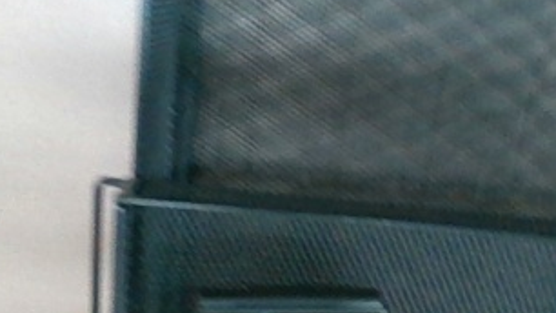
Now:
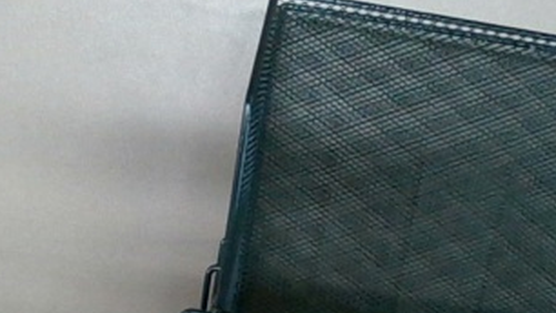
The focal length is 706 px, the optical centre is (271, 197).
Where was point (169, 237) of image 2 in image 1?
[112, 121]
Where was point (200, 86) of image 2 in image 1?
out of view
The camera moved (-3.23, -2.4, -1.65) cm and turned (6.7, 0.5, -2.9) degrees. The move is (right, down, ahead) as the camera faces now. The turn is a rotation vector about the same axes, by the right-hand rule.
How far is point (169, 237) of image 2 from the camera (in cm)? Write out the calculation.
Match in image 1: (112, 121)
Lens distortion: small
Corrected for the turn = (112, 121) rotated by (-6.7, -0.5, 2.9) degrees = (108, 196)
Disparity in x = 108 - 169 = -61 px
Pixels from centre = 108 - 271 = -163 px
Depth = (focal length * move right - pixels from centre * move ahead) / disparity = (706 * (-3.23) - (-163) * (-1.65)) / (-61) = (-2280.38 - 268.95) / (-61) = -2549.33 / (-61) = 41.8 cm
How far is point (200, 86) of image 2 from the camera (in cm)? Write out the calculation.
Match in image 1: out of view, so can't triangulate
Estimated depth: about 39.6 cm
